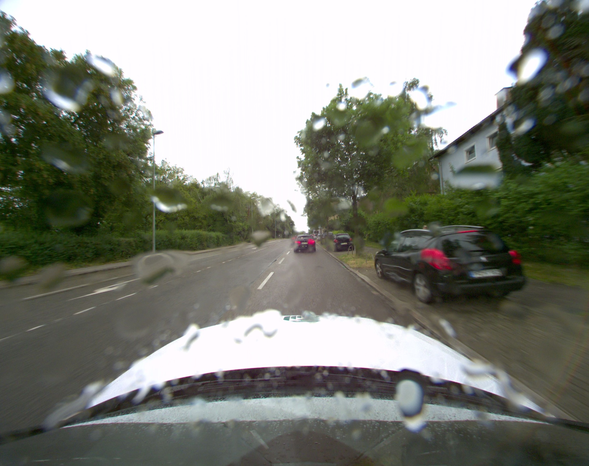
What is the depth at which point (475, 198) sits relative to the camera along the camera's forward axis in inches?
338

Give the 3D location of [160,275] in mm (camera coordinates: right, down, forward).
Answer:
(-5713, 1790, 9091)

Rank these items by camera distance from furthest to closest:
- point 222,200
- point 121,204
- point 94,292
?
point 222,200
point 121,204
point 94,292

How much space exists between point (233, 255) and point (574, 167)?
18290 mm

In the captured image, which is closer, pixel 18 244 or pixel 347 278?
pixel 347 278

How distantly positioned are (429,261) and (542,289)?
2.88 m

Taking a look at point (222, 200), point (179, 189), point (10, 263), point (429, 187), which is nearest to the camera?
point (10, 263)

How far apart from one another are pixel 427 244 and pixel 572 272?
4822mm

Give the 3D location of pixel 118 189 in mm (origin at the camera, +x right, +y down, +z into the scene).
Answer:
(-11329, -2584, 13826)

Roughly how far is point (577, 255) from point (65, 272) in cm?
2047

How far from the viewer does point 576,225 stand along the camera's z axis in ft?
18.8

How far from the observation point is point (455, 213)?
9.61 meters

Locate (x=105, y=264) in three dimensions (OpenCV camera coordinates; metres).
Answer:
(-12.82, 2.17, 14.60)

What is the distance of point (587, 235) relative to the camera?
5.61 m

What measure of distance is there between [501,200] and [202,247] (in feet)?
94.3

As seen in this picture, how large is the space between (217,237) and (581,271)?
3418cm

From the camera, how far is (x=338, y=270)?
901 centimetres

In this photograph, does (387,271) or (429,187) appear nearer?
(387,271)

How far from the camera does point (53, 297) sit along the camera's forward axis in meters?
6.16

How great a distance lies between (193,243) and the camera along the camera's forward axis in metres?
25.9

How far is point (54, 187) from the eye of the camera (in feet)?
35.6

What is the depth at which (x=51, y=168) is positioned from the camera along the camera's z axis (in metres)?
10.1
